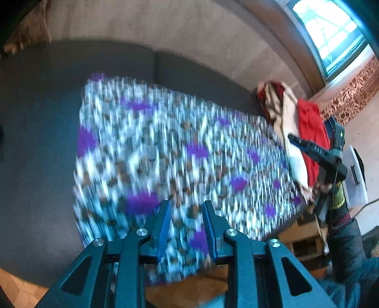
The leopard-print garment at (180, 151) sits 20 cm from the camera.
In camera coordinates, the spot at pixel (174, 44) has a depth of 38 cm.
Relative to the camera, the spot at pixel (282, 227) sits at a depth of 25 cm.
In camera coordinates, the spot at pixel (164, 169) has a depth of 17 cm.
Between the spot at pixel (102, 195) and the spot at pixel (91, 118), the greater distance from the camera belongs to the spot at pixel (91, 118).
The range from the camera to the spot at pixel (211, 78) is 37 cm.
